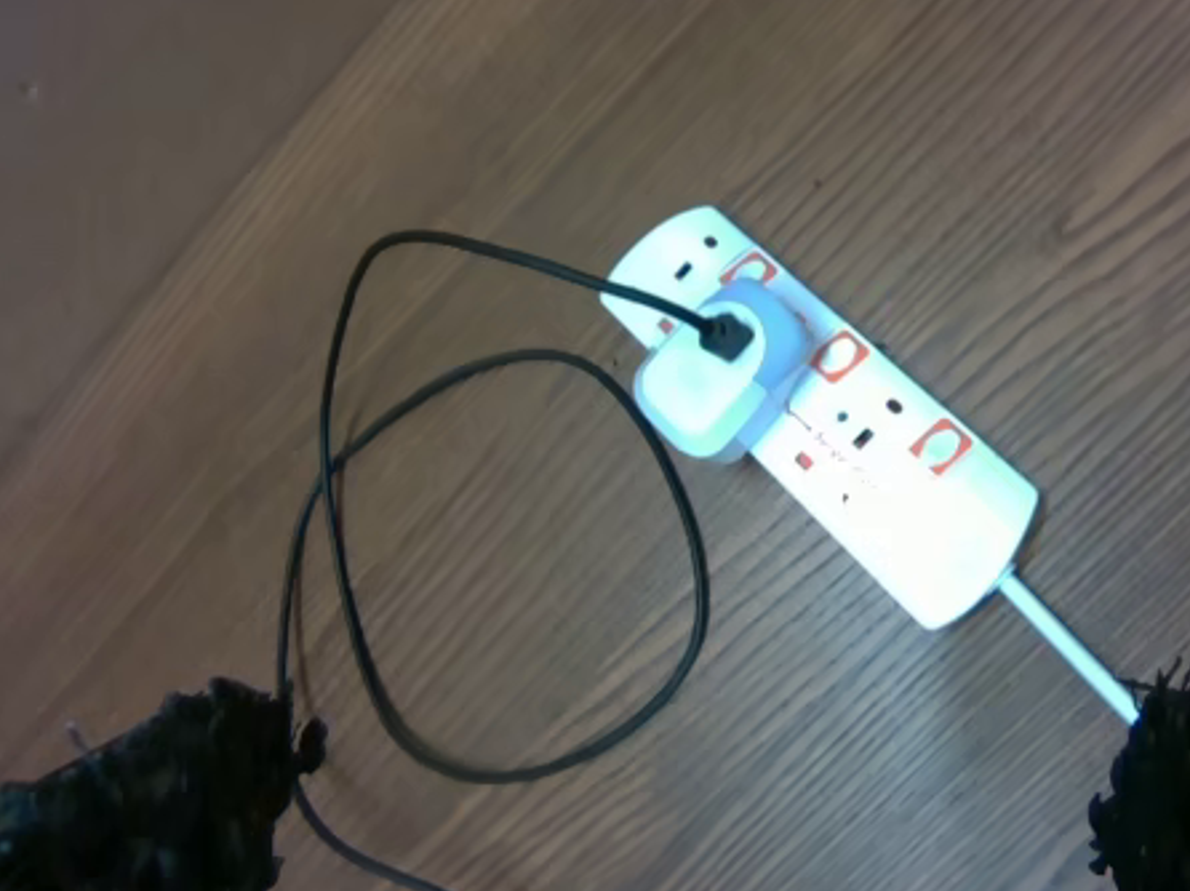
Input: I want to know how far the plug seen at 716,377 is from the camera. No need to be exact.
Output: About 33 cm.
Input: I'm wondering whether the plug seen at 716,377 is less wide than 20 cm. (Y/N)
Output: Y.
